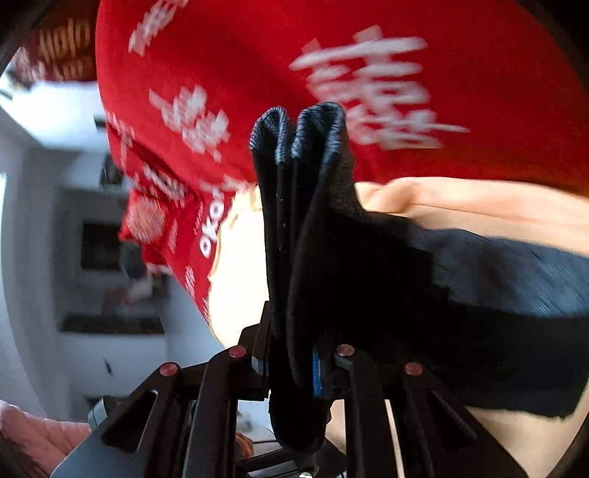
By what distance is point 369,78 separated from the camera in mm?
177

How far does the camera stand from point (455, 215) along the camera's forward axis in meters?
0.231

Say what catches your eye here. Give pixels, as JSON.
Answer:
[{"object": "pants", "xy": [306, 221]}]

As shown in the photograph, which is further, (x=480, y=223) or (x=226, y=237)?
(x=226, y=237)

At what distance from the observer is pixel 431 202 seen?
0.833ft

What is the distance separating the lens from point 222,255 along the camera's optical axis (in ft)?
2.230

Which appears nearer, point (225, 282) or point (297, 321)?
point (297, 321)

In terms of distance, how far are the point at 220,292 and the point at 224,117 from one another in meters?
0.501

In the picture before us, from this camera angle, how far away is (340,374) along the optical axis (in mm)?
74

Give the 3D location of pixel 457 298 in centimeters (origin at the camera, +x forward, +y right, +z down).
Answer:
(16.3, 15.4, 4.5)

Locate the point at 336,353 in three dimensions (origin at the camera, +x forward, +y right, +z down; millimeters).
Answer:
(81, 18, 41)

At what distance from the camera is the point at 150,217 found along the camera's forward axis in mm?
1253

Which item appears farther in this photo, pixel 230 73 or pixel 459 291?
pixel 230 73

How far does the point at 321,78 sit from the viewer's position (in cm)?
21.0

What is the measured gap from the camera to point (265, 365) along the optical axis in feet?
0.255

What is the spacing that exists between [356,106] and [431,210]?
6.47 inches

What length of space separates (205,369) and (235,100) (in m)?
0.364

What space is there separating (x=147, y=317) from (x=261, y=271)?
372.6 centimetres
